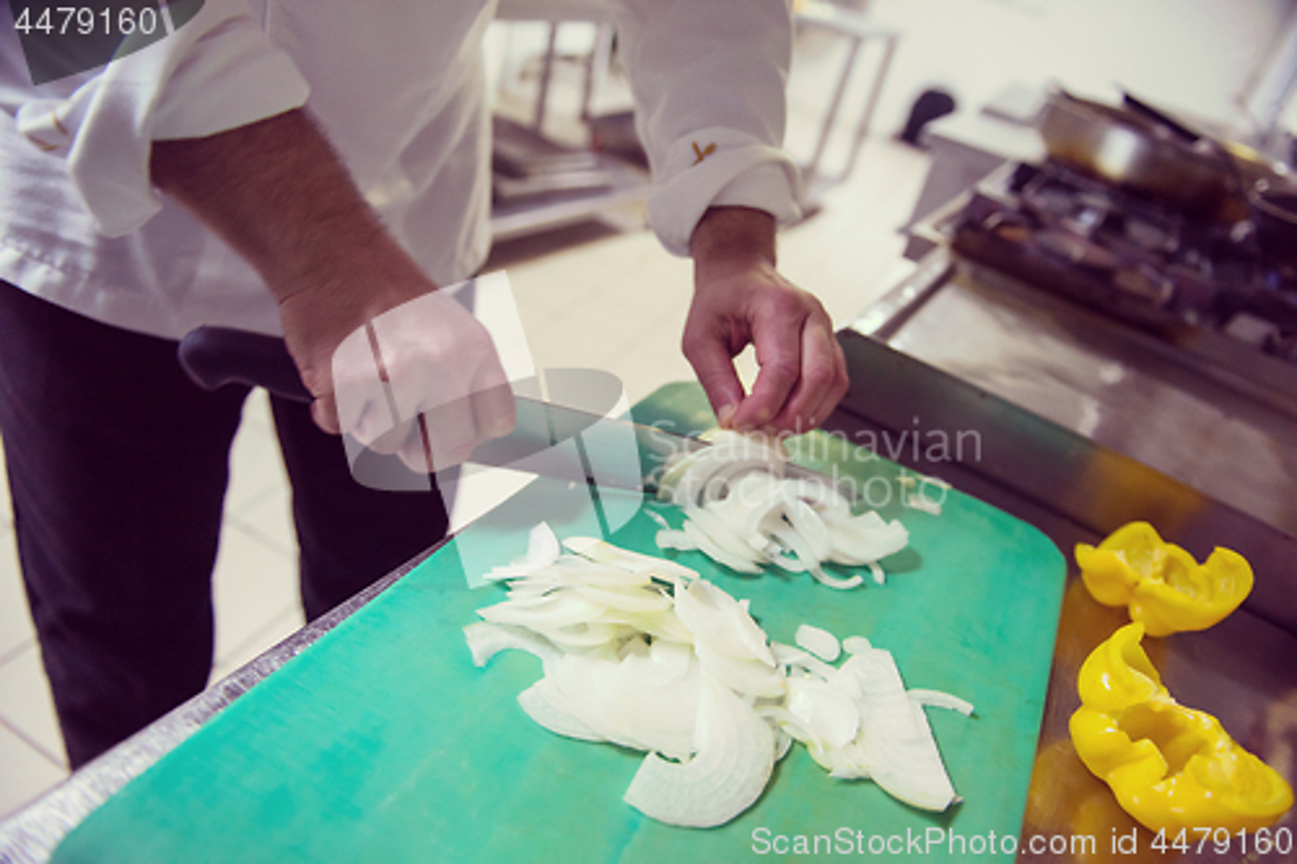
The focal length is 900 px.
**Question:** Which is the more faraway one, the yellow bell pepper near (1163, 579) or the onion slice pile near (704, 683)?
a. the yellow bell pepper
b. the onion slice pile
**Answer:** a.

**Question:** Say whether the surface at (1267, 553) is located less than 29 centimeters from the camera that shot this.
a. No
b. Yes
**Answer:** a.

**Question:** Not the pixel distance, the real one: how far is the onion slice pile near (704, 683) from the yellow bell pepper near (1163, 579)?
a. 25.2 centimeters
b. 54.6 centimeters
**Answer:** a.

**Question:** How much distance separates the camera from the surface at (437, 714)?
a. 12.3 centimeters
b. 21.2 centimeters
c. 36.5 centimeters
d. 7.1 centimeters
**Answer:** c.

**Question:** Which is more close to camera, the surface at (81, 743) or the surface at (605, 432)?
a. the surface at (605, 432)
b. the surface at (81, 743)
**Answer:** a.

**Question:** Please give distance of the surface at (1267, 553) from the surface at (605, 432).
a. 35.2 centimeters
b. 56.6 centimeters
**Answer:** a.

